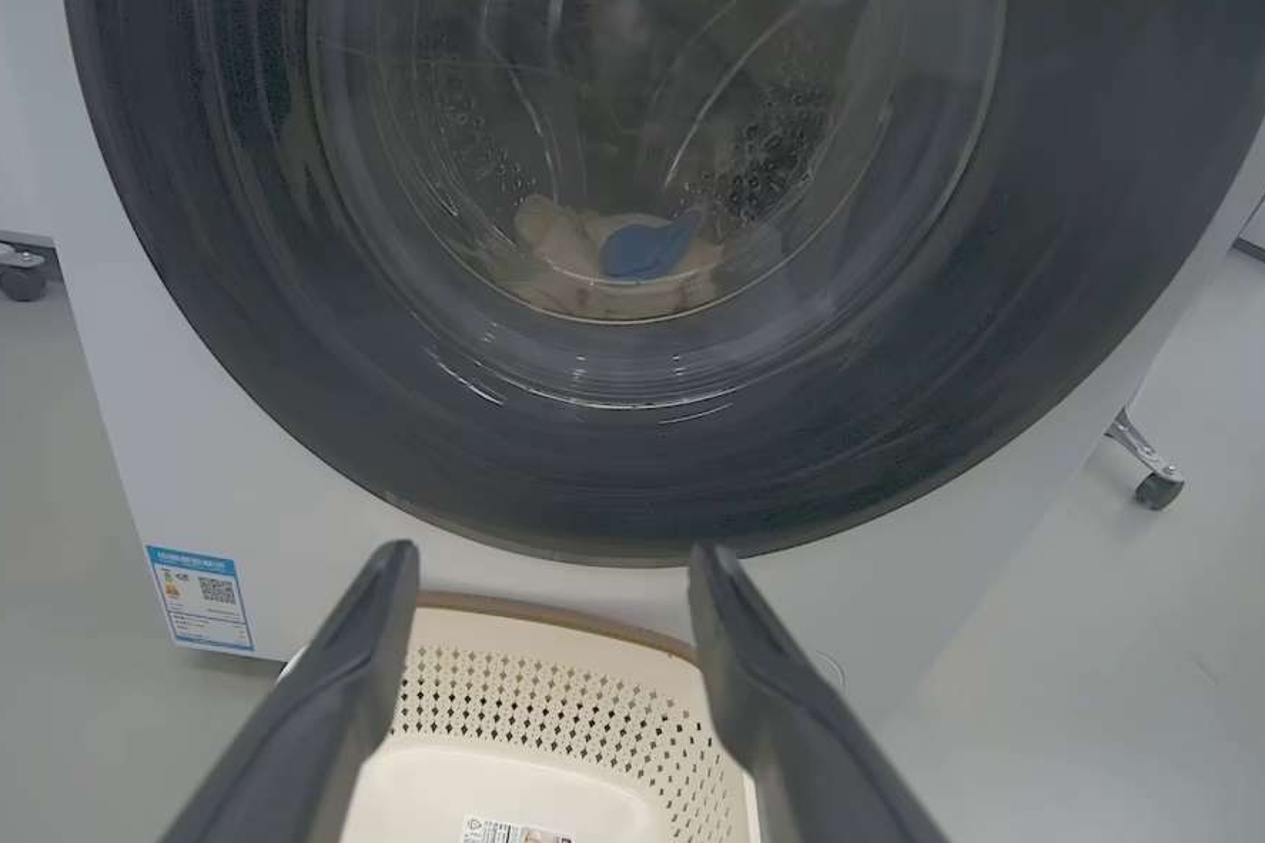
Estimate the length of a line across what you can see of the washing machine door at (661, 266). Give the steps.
True span ~ 47.3 cm
Opposite edges: (154, 266), (1180, 266)
Span in the image = 1180 - 154 = 1026 px
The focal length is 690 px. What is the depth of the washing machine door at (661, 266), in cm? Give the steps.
Distance = focal length * true span / span in the image = 690 * 47.3 / 1026 = 31.8 cm
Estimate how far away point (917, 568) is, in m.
0.463
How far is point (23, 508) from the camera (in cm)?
72.9
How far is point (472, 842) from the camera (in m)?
0.514
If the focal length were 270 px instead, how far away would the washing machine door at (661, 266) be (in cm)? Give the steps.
Distance = focal length * true span / span in the image = 270 * 47.3 / 1026 = 12.4 cm
